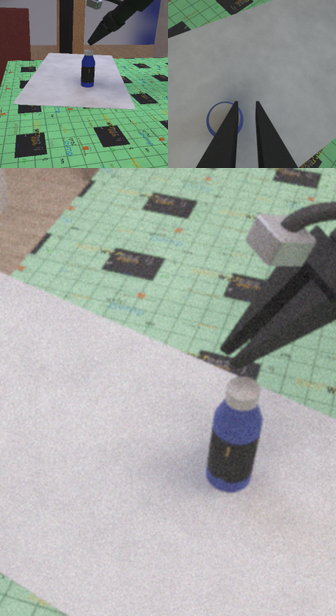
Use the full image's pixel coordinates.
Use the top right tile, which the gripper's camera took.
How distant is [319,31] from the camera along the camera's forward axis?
34.4 cm

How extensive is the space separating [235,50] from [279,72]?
10.6 centimetres

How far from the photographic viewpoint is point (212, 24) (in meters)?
0.294

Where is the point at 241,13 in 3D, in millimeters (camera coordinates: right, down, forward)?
(-26, -171, 318)

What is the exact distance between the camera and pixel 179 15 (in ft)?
0.939

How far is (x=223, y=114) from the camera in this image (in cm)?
12.6

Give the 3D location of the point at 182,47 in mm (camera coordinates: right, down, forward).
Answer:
(-143, -76, 265)

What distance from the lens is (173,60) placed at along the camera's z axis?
0.831 ft

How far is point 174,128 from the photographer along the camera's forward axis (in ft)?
0.720

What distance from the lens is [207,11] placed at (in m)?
0.302

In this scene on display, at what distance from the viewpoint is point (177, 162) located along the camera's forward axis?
0.206m
